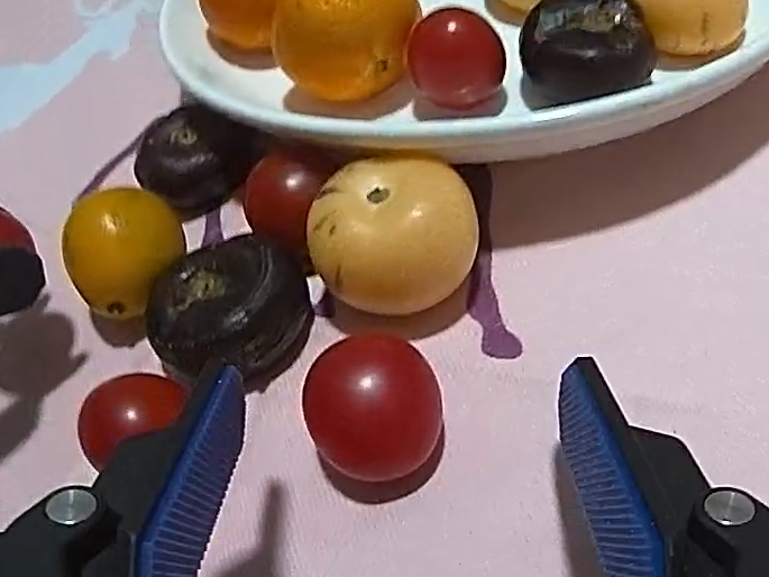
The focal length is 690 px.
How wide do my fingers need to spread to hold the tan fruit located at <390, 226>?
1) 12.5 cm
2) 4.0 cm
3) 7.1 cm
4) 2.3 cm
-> 2)
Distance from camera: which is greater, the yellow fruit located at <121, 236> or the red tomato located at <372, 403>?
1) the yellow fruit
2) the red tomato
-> 1)
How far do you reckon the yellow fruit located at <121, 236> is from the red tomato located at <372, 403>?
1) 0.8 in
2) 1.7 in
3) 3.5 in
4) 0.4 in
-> 3)
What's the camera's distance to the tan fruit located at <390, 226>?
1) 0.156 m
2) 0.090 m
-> 1)
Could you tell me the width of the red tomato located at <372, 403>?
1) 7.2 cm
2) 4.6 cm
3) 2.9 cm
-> 3)
